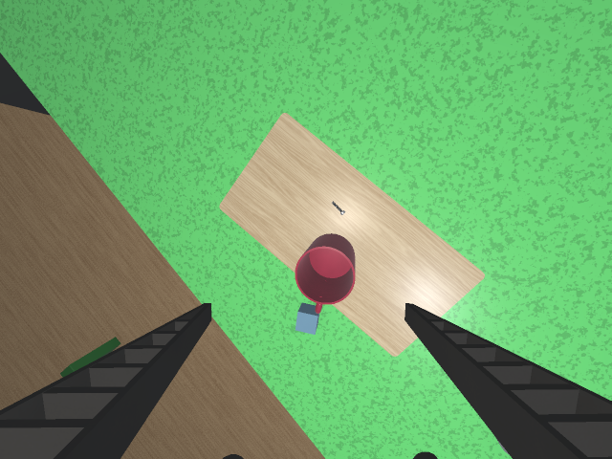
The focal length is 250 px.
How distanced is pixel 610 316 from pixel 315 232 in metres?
0.50

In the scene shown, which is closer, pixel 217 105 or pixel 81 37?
pixel 217 105

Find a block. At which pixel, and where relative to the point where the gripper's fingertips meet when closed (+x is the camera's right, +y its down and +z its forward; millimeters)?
[307,318], offset (1, 120, 321)

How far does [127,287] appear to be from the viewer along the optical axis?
1697 millimetres

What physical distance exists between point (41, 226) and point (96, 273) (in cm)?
53.2

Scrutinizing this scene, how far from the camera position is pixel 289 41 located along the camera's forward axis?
42.9cm

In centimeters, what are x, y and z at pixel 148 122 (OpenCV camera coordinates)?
(-32.1, -21.8, 50.3)

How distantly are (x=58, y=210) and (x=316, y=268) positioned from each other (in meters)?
2.14

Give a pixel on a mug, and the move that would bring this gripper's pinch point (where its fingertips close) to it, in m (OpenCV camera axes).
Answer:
[326, 271], offset (0.038, 0.034, 0.335)

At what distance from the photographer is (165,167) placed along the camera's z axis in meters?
0.51

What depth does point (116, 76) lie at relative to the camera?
0.50 meters

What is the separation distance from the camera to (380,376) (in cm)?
49.0

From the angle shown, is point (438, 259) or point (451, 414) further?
point (451, 414)

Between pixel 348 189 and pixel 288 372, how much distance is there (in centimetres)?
40.4

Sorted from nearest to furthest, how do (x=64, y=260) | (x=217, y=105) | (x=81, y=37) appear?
(x=217, y=105), (x=81, y=37), (x=64, y=260)

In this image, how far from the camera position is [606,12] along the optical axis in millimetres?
344

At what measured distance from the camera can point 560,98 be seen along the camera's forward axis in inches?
14.51

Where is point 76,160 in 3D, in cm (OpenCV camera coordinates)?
(-151.3, -45.6, 162.0)

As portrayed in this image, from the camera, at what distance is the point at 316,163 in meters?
0.45
